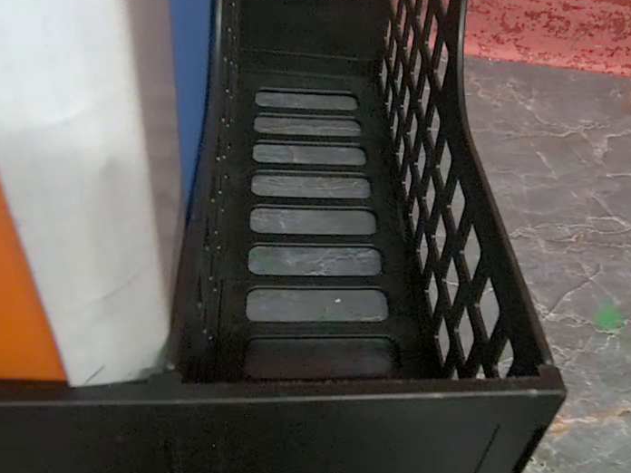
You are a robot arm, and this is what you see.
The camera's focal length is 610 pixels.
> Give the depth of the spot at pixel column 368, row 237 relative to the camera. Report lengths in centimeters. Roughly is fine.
28 cm
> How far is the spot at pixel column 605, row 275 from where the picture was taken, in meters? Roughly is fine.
0.28 m
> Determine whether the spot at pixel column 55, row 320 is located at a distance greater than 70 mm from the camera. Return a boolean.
true
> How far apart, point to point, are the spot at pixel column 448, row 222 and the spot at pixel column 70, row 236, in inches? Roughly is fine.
5 in
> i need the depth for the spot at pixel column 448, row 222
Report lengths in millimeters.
206 mm
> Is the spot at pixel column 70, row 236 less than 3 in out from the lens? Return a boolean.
false
